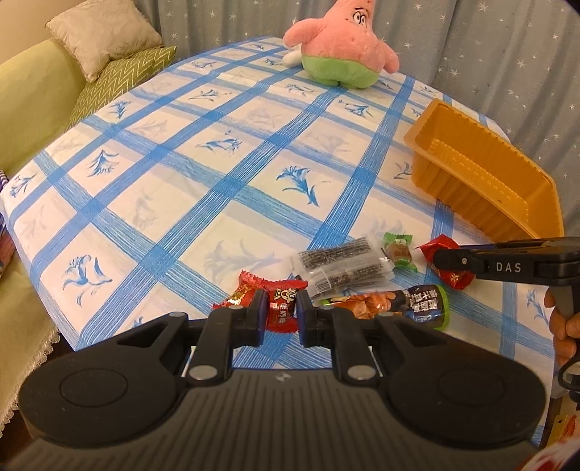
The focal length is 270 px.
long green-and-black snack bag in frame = Yes
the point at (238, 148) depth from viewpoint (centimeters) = 33
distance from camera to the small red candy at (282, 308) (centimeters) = 14
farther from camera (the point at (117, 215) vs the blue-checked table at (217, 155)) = blue-checked table at (217, 155)
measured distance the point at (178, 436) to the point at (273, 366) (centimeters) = 16
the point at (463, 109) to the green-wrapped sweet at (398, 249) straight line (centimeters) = 60
